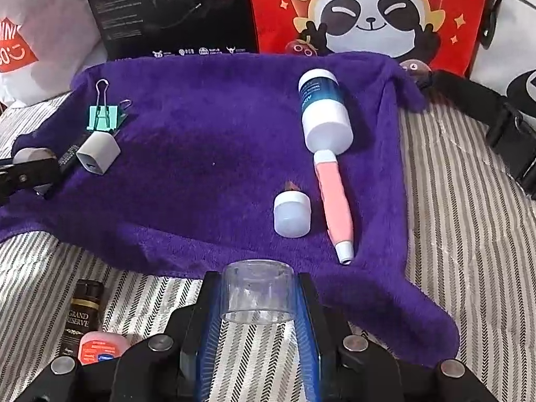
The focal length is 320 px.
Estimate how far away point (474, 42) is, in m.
0.240
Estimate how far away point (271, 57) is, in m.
0.285
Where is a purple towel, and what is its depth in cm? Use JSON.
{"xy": [210, 158], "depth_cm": 25.8}
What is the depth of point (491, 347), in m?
0.143
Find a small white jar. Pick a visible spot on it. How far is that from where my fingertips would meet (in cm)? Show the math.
Where the fingertips would meet: pixel (261, 288), depth: about 12.9 cm
Small white jar: pixel (292, 214), depth: about 19.3 cm
Ahead = object depth - fingertip depth = 19.3 - 12.9 = 6.4 cm
Right of the fingertips: about 1.9 cm
Down from the fingertips: about -2.8 cm
Straight-line distance = sqrt(ahead^2 + right^2 + down^2) = sqrt(6.4^2 + 1.9^2 + (-2.8)^2) = 7.2 cm
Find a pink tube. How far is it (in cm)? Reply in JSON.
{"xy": [333, 205], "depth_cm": 20.2}
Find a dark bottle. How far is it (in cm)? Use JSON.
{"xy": [84, 316], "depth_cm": 18.1}
